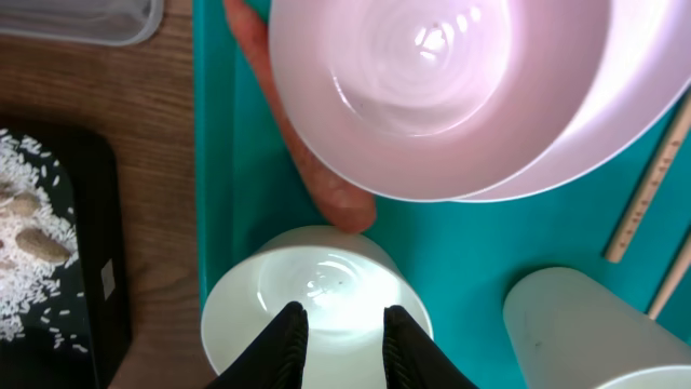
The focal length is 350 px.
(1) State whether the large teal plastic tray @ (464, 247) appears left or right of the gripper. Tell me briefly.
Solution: The answer is right.
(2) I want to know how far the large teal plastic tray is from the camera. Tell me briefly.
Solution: I'd estimate 208 mm.
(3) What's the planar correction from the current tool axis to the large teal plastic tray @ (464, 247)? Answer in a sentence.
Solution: Move the gripper 71 mm to the right and 47 mm down.
